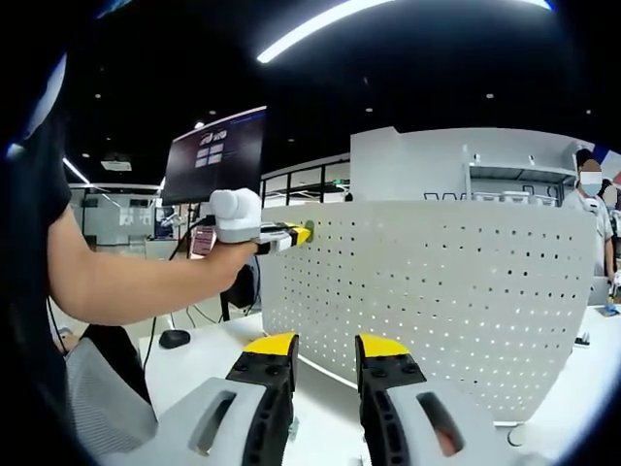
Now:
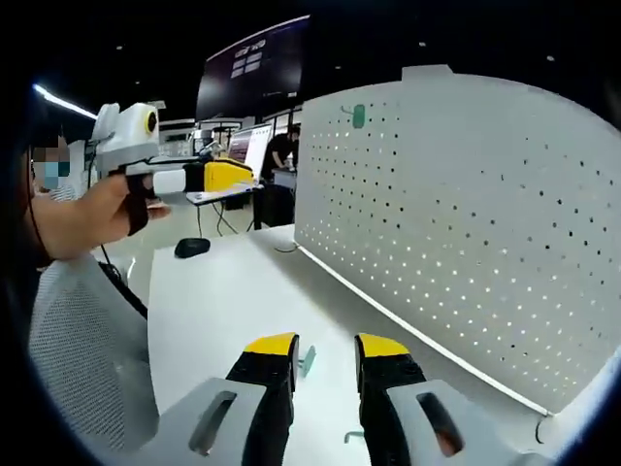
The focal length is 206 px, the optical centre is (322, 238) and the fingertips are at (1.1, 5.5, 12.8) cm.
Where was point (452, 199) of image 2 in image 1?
[404, 272]
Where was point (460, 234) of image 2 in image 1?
[414, 298]
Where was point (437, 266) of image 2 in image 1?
[399, 326]
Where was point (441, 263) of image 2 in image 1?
[402, 323]
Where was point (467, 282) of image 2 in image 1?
[427, 334]
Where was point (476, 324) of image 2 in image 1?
[444, 363]
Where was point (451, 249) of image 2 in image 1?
[408, 312]
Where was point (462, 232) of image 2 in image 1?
[415, 296]
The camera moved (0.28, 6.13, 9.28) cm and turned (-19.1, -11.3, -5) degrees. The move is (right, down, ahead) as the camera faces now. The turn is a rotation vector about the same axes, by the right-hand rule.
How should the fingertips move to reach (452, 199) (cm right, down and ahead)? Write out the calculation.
Same point in image 1: (404, 272)
Lens distortion: too large to triangulate
Estimated depth ~ 20.9 cm
Right of the camera ~ 15.6 cm
Down from the camera ~ -4.7 cm
Offset = (right, down, depth) - fingertips = (15.6, -4.7, 20.9) - (1.1, 5.5, 12.8) = (14.5, -10.2, 8.1) cm
Between the fingers? no
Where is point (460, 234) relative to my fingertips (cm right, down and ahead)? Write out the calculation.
Same point in image 1: (414, 298)
Lens distortion: too large to triangulate
Estimated depth ~ 20.8 cm
Right of the camera ~ 16.6 cm
Down from the camera ~ -0.5 cm
Offset = (right, down, depth) - fingertips = (16.6, -0.5, 20.8) - (1.1, 5.5, 12.8) = (15.5, -6.0, 8.0) cm
Between the fingers? no
